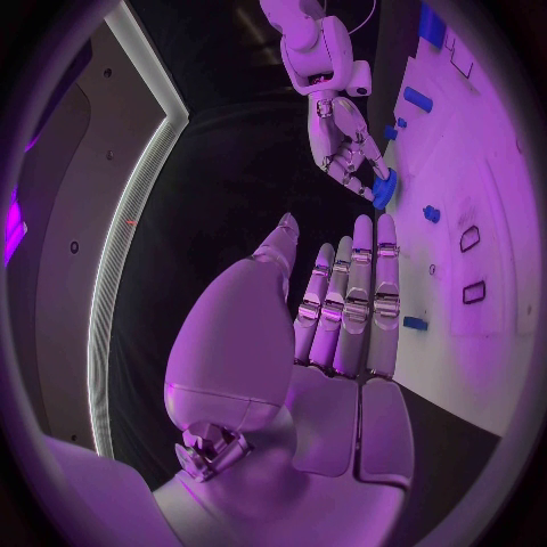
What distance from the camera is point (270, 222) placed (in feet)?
2.298

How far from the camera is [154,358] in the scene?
709 millimetres

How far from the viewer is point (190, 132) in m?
1.100

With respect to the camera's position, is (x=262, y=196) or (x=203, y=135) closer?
(x=262, y=196)

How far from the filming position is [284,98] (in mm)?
836

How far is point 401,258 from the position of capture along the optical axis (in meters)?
0.201

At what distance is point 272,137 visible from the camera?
79.5 cm

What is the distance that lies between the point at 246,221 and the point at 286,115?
0.646 metres

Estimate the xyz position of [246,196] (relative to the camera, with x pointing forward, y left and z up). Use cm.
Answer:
(76.0, 15.8, 32.0)

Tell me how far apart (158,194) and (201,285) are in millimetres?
874

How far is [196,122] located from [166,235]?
1.007 m

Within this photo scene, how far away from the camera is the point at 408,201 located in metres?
0.188

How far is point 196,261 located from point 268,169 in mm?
546

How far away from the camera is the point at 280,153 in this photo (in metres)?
0.759

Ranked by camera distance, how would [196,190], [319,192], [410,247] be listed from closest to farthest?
[410,247]
[319,192]
[196,190]

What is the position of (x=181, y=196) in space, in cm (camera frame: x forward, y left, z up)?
(90.8, 65.8, 42.7)
